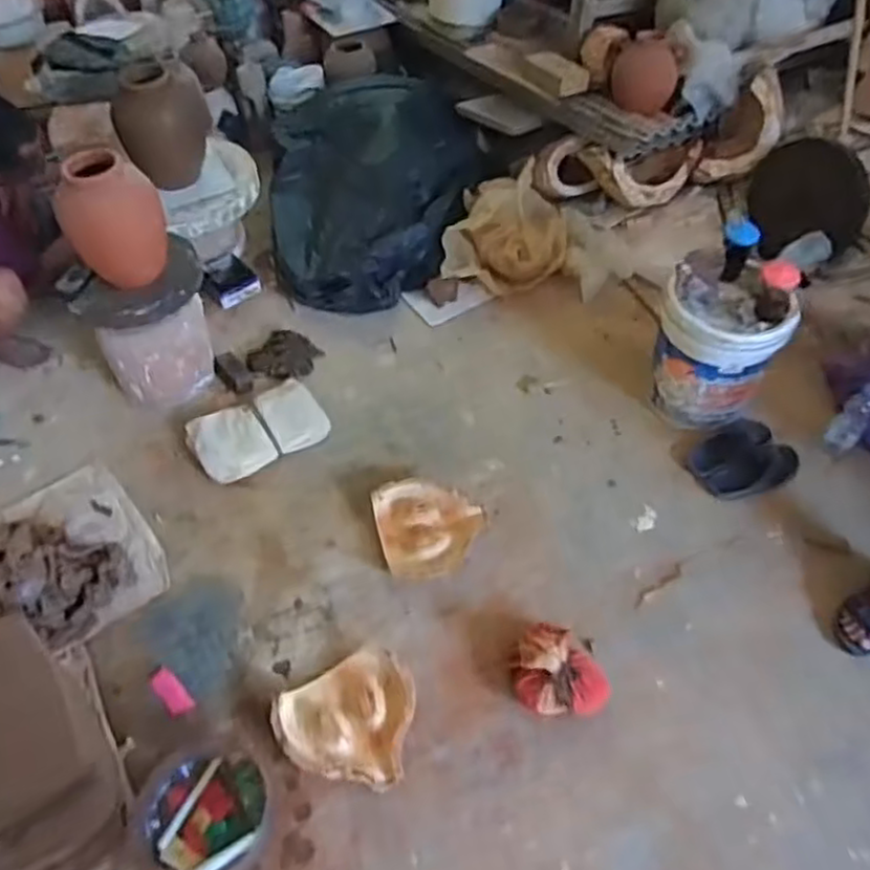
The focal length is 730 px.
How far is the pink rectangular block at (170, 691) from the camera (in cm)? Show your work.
Endpoints: (155, 670), (186, 713)
True size: about 11.4 cm
Size in pixels = sqrt((186 - 155)^2 + (713 - 670)^2) = 53 px
Distance = focal length * true size / size in pixels = 730 * 11.4 / 53 = 157.0 cm
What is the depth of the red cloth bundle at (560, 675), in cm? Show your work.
Endpoints: (511, 681), (609, 681)
True size: about 20.5 cm
Size in pixels = 609 - 511 = 98 px
Distance = focal length * true size / size in pixels = 730 * 20.5 / 98 = 152.7 cm
